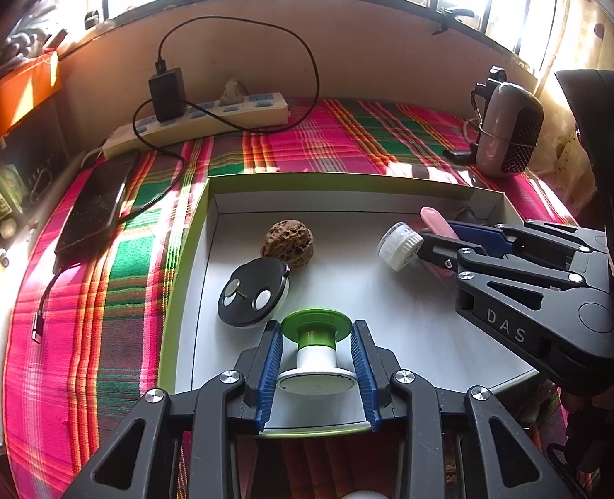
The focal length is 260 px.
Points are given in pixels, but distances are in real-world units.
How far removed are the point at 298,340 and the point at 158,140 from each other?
0.972ft

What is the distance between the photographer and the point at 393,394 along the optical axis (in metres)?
0.071

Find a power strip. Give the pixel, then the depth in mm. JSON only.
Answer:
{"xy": [208, 117], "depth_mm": 264}

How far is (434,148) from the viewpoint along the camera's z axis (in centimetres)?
29.3

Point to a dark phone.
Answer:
(94, 206)

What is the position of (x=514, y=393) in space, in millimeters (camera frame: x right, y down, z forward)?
(132, 90, 102)

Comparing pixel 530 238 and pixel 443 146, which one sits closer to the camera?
pixel 530 238

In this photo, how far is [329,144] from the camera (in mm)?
264

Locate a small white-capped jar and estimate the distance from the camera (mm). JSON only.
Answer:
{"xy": [398, 244], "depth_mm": 142}

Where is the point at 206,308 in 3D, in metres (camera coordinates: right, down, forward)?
(-0.057, 0.033, 0.135)

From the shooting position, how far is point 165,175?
0.226m

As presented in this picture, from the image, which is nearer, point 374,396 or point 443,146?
point 374,396

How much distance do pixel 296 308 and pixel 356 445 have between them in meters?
0.081

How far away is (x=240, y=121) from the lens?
0.910ft

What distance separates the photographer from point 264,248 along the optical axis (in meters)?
0.140

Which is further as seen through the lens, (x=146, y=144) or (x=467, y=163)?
(x=467, y=163)

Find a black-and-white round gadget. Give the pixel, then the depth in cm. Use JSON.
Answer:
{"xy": [254, 296], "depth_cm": 11.7}

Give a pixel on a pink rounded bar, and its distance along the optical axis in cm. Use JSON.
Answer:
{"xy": [438, 223], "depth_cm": 15.3}

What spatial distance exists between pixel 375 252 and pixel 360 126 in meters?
0.223

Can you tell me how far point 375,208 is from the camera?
0.607 ft

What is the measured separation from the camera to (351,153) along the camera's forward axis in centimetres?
25.4

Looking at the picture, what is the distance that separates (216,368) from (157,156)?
25.9 centimetres

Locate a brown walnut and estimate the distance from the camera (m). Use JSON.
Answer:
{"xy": [288, 242], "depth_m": 0.135}
